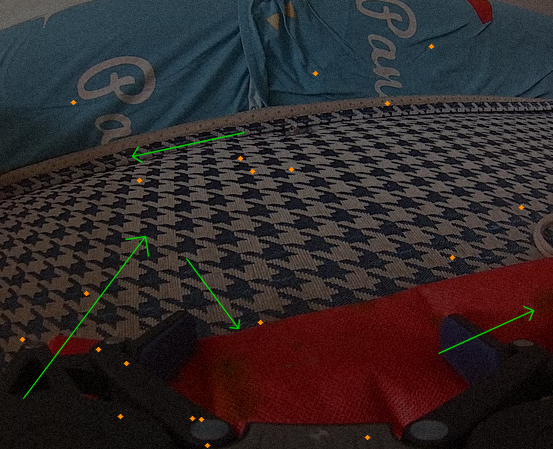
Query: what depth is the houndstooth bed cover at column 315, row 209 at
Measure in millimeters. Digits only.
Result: 250
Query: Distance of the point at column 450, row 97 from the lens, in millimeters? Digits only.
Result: 412
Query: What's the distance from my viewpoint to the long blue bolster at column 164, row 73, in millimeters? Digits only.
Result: 352
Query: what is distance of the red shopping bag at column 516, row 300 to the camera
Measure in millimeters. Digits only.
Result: 138
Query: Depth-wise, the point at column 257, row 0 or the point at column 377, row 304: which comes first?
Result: point at column 377, row 304
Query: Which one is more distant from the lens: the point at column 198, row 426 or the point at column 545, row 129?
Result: point at column 545, row 129
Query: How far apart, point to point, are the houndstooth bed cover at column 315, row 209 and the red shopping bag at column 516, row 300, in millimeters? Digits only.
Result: 144
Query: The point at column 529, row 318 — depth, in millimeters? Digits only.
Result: 129
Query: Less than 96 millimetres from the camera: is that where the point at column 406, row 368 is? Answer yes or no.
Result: no
